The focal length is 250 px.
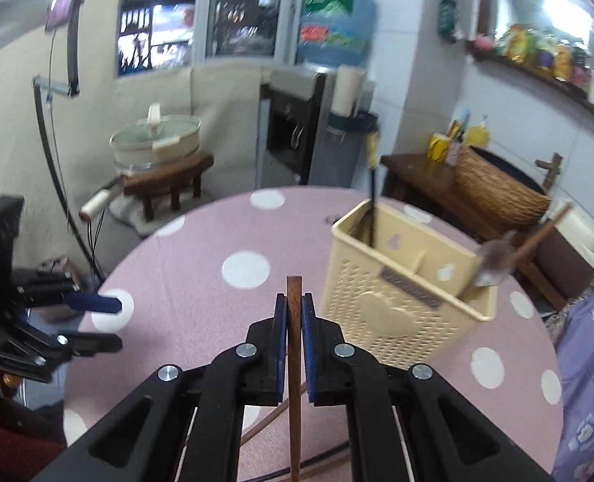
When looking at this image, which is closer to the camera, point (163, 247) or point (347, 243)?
point (347, 243)

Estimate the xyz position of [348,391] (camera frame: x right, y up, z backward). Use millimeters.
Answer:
(15, -45, -65)

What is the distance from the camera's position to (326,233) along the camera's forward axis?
1.459ft

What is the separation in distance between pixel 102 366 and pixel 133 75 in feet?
3.276

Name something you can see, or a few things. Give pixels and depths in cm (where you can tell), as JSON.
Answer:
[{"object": "lidded pot", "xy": [156, 144], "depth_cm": 53.2}, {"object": "cream perforated utensil holder", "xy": [407, 296], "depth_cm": 17.2}, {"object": "brown chopstick", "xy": [293, 366]}, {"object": "spoon", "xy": [495, 260], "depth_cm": 15.6}, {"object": "black chopstick", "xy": [373, 194], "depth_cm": 22.4}]

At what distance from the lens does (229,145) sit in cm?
104.7

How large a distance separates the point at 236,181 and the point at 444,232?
38.05 inches

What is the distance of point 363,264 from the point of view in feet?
0.612

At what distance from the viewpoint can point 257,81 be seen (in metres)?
0.918

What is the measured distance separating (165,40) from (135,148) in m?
0.586

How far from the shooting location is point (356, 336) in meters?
0.238

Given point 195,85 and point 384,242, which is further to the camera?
point 195,85

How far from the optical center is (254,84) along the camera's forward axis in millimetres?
919

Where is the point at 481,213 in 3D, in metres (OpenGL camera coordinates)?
(0.551, 0.081, -0.608)

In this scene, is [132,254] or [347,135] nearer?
[132,254]

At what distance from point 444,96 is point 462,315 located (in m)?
1.072

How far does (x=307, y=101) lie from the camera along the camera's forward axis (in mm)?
769

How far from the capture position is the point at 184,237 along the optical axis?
0.394 metres
